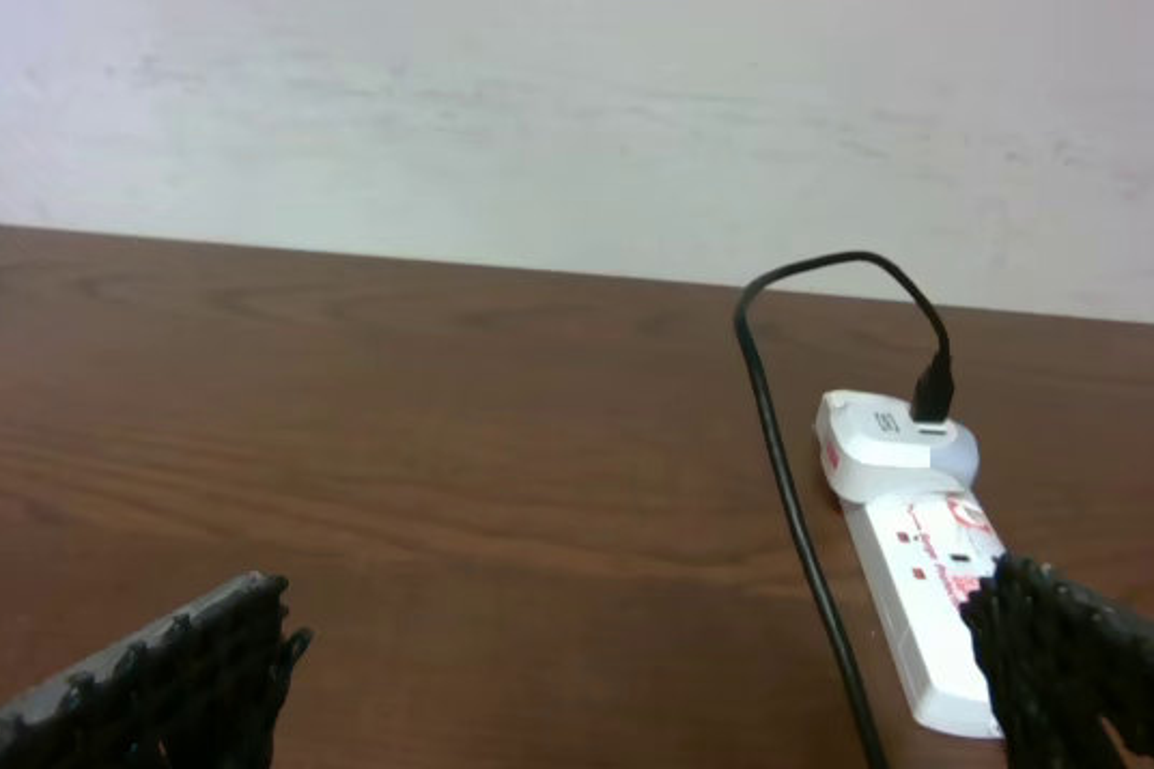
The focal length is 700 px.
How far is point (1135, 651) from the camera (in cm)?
6.6
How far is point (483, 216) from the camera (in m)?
0.601
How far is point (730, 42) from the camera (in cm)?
52.8
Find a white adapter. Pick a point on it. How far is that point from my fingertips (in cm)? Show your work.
Where the fingertips would meet: pixel (612, 634), depth ~ 9.5 cm
White adapter: pixel (901, 466), depth ~ 33.0 cm
Forward = object depth - fingertip depth = 33.0 - 9.5 = 23.5 cm
Right of the fingertips ~ 13.6 cm
Down from the fingertips ~ 0.7 cm
Distance = sqrt(forward**2 + right**2 + down**2) = sqrt(23.5**2 + 13.6**2 + 0.7**2) = 27.2 cm
